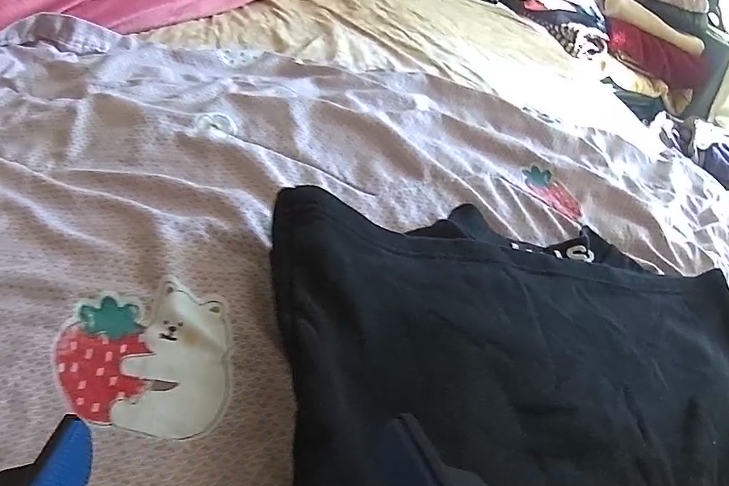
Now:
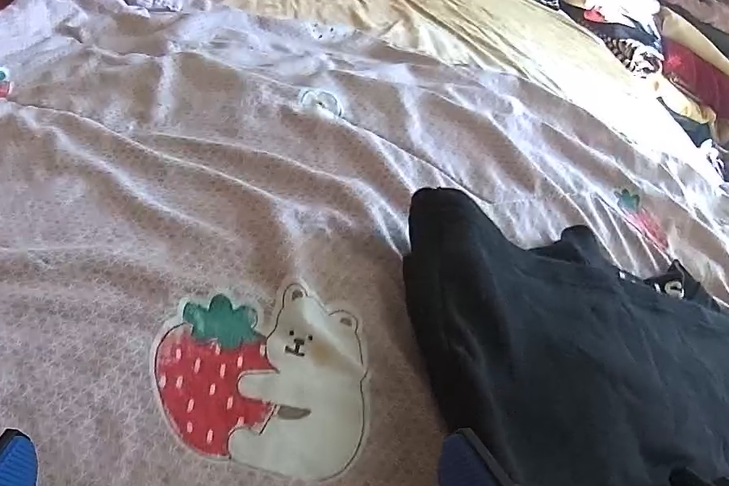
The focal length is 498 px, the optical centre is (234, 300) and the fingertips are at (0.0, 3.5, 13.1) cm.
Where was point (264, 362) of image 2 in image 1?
[142, 347]
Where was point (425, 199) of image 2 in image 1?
[284, 199]
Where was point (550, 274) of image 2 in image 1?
[422, 251]
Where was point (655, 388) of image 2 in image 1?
[535, 347]
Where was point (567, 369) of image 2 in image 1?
[423, 335]
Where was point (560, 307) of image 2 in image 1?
[426, 280]
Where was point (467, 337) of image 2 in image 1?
[314, 315]
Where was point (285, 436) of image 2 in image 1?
[156, 404]
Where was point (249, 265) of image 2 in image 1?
[135, 271]
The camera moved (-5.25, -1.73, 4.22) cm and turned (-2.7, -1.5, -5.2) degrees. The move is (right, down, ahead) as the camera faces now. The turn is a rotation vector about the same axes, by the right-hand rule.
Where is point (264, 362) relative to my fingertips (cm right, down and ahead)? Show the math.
Match in image 1: (142, 347)
Lens distortion: small
With the camera's turn undone = (142, 347) rotated by (2.7, 1.5, 5.2) degrees = (153, 315)
Shift in x = 153 - 264 = -111 px
Pixels from centre = 153 - 234 = -81 px
Depth = (focal length × move right - pixels from centre × move ahead) / shift = (498 × (-5.25) - (-81) × 4.22) / (-111) = (-2614.5 - (-341.82)) / (-111) = -2272.68 / (-111) = 20.5 cm
Right of the camera = (x - centre x) × depth / focal length = (264 - 234) × 20.5 / 498 = 1.2 cm
Down from the camera = (y - centre y) × depth / focal length = (362 - 300) × 20.5 / 498 = 2.6 cm
Offset = (right, down, depth) - fingertips = (1.2, 2.6, 20.5) - (0.0, 3.5, 13.1) = (1.2, -0.9, 7.4) cm
Between the fingers? no
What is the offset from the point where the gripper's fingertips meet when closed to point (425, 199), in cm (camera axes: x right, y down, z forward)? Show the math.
Match in image 1: (284, 199)
Lens distortion: too large to triangulate
Depth ≈ 22.6 cm
Right of the camera ≈ 9.3 cm
Down from the camera ≈ -4.9 cm
Offset = (right, down, depth) - fingertips = (9.3, -4.9, 22.6) - (0.0, 3.5, 13.1) = (9.3, -8.4, 9.5) cm
Between the fingers? no
